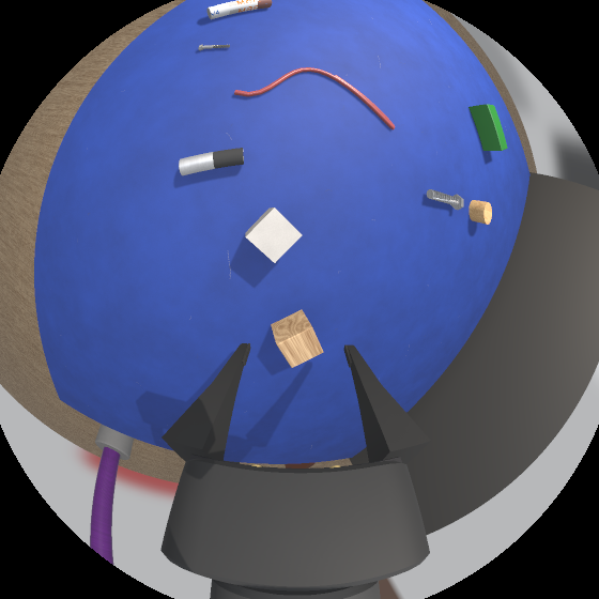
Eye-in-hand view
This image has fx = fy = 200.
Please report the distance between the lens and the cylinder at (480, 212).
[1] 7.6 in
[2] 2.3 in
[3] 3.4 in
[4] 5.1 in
[1] 7.6 in
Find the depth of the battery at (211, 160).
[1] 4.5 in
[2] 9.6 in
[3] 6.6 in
[1] 4.5 in
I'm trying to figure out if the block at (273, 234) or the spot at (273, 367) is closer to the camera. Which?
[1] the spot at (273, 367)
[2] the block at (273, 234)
[2] the block at (273, 234)
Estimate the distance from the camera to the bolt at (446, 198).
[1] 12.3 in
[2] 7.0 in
[2] 7.0 in
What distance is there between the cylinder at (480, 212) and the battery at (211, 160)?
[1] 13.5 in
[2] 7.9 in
[1] 13.5 in
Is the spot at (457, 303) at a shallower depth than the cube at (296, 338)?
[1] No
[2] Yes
[1] No
